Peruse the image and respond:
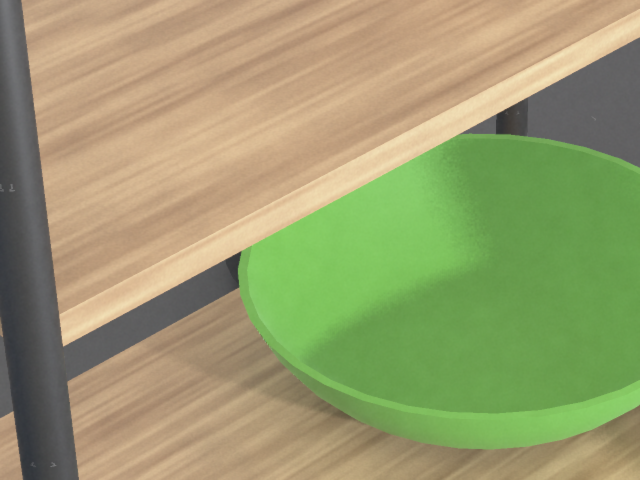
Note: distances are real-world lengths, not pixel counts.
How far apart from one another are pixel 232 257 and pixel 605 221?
0.376 m

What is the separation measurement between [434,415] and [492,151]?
15.2cm

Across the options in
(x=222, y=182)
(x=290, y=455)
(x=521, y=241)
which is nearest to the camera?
(x=222, y=182)

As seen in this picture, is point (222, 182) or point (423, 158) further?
point (423, 158)

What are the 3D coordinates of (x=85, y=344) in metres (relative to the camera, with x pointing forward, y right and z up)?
(1.110, -0.113, -0.051)

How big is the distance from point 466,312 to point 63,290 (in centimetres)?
31.9

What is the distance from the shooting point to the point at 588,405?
0.679 m

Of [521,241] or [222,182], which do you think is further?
[521,241]

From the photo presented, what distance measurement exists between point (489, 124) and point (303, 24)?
0.699m

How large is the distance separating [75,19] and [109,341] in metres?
0.547

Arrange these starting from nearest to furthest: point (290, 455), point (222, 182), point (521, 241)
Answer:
1. point (222, 182)
2. point (290, 455)
3. point (521, 241)

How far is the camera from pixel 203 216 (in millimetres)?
502

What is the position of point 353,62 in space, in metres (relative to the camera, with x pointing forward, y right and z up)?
(0.554, 0.008, 0.043)

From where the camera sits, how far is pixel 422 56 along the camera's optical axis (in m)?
0.555

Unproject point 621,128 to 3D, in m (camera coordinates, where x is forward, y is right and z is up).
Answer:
(1.255, 0.165, 0.061)

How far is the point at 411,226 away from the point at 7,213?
0.365m

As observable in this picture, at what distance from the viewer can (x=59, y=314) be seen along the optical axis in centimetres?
47.4

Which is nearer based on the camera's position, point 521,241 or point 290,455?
point 290,455

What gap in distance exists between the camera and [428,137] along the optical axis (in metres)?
0.534

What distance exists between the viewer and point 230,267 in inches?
45.07

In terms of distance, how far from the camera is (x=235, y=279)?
1142 millimetres

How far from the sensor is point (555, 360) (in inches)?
29.88

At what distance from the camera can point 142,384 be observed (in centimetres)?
76.2
